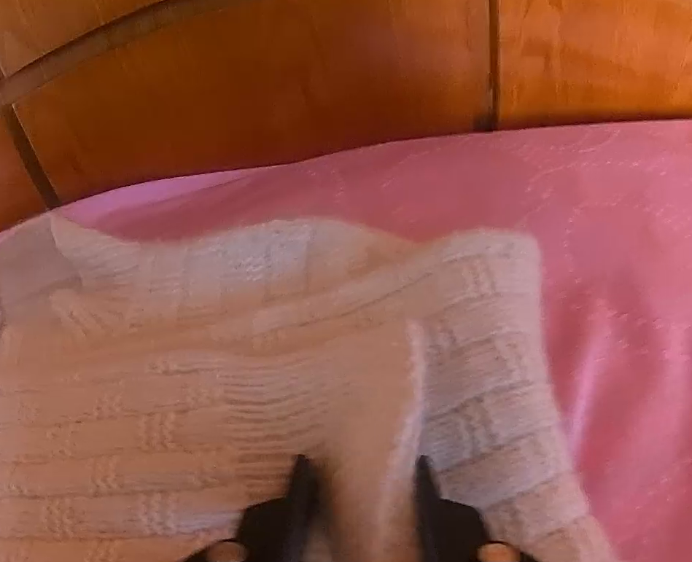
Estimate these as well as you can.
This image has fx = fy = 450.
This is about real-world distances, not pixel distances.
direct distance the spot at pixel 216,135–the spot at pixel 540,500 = 13.2 inches
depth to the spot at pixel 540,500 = 4.1 inches
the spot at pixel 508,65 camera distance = 12.9 inches
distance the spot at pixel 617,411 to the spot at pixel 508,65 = 11.6 inches
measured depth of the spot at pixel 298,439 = 5.2 inches
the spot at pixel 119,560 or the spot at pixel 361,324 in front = the spot at pixel 119,560
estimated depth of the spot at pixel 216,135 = 13.4 inches
